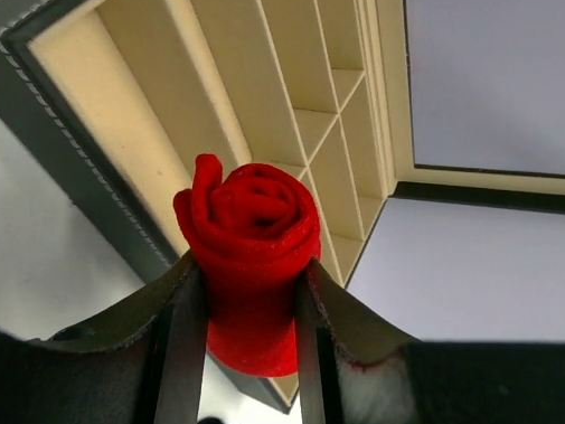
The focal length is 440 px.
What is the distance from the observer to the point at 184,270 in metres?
0.118

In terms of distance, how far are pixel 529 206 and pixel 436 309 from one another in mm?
161

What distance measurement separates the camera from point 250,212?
0.120 m

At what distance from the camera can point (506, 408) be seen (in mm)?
32

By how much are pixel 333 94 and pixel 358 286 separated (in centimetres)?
30.8

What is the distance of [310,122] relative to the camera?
0.327 metres

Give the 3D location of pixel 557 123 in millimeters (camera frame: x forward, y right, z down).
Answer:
(400, 251, -81)

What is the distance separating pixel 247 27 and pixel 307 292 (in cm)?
18.1

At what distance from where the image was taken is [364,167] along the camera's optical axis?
443 mm

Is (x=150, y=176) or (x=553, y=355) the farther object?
(x=150, y=176)

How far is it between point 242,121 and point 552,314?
0.381 metres

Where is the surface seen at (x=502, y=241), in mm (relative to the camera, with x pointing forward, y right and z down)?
(473, 236, 31)

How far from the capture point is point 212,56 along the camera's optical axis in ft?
0.862

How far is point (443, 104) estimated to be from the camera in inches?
17.60

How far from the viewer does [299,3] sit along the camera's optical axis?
10.77 inches

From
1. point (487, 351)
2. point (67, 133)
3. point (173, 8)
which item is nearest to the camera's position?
point (487, 351)

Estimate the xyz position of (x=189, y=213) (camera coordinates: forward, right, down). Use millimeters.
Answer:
(124, -26, 0)

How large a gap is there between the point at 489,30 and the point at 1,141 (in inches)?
15.88

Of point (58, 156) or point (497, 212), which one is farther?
point (497, 212)

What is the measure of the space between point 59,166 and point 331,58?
0.806 feet

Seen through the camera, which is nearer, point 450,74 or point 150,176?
point 150,176

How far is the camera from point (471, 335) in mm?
497

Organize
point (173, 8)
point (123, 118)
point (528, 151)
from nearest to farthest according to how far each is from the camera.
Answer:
1. point (173, 8)
2. point (123, 118)
3. point (528, 151)
